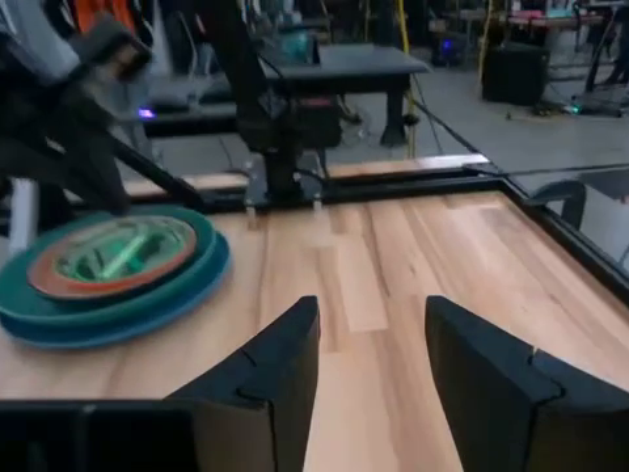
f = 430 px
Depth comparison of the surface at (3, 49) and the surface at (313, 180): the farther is the surface at (313, 180).
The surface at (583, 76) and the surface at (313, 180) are 4463 millimetres apart.
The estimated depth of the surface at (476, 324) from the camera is 86 millimetres.
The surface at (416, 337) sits 421 millimetres from the camera.
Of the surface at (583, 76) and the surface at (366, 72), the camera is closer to the surface at (366, 72).
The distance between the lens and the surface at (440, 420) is 337 millimetres.
